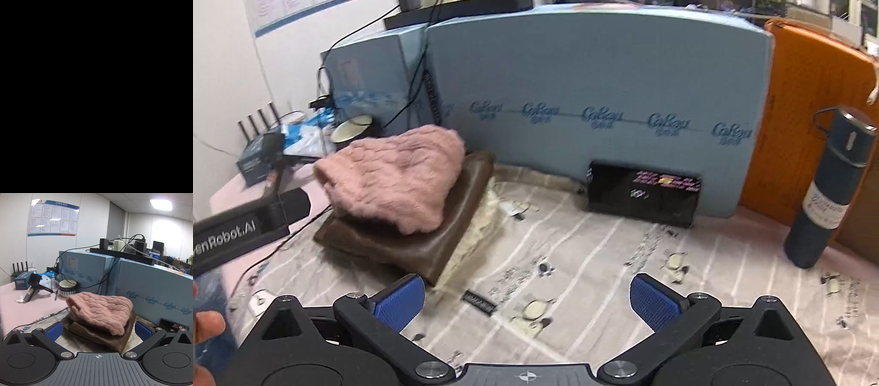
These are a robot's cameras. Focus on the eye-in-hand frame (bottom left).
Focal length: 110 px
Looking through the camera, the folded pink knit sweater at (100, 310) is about 14.1 in away.
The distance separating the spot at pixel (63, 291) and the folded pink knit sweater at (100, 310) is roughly 15.0 in.
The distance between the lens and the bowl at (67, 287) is 25.9 in.
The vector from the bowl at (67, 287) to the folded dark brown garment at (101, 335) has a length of 16.5 in.
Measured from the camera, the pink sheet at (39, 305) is 22.4 in away.
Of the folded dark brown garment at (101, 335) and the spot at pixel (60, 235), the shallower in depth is the folded dark brown garment at (101, 335).
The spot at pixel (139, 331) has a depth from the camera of 4.7 in.
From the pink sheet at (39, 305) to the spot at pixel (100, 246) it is 19.7 in.
